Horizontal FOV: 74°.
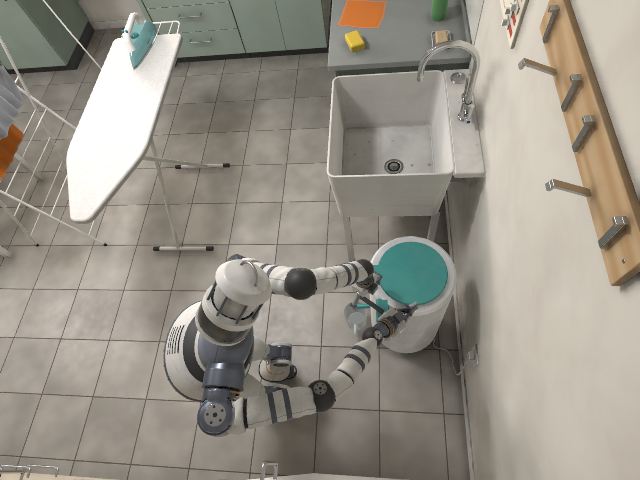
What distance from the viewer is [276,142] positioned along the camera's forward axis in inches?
114.83

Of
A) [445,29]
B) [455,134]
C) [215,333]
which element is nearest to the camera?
[215,333]

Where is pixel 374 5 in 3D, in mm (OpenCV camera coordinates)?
(263, -1133, 2054)

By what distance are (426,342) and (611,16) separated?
1563mm

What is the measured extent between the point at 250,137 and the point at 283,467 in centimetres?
205.6

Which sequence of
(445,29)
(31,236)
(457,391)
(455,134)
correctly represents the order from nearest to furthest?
(455,134)
(445,29)
(457,391)
(31,236)

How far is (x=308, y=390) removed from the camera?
120.5cm

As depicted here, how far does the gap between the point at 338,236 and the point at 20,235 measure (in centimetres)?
211.5

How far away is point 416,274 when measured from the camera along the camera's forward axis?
1.646 m

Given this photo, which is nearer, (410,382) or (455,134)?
(455,134)

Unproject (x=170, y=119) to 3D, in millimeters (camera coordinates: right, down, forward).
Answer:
(-1108, -893, 3152)

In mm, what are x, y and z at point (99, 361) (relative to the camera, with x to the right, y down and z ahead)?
(-1211, 667, 2335)

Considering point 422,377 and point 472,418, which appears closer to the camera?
point 472,418

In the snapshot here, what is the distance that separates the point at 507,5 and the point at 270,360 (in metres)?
1.538

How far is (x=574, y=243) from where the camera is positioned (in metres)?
0.871

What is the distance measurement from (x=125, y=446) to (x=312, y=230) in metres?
1.488

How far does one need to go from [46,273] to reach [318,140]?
192.4 centimetres

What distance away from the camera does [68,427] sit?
7.179 ft

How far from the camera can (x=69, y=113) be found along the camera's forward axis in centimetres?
332.4

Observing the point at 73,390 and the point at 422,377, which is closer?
the point at 422,377

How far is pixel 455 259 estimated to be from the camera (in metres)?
2.234

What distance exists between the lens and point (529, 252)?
1133 millimetres

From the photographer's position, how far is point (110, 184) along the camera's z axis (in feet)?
5.773
